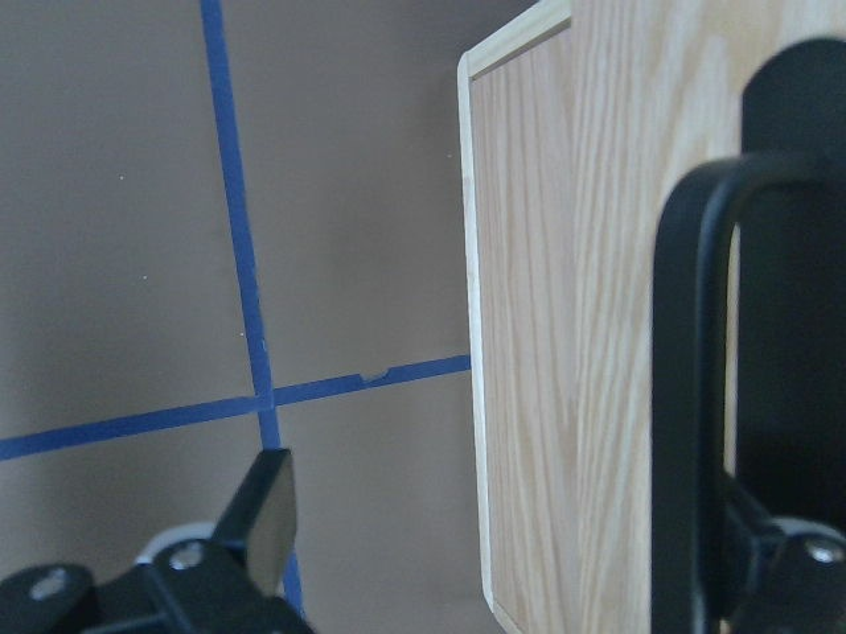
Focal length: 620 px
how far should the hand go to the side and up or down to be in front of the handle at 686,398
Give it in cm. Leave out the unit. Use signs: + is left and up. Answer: -3.5, 3.3
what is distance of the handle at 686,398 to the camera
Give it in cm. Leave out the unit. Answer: 11.2
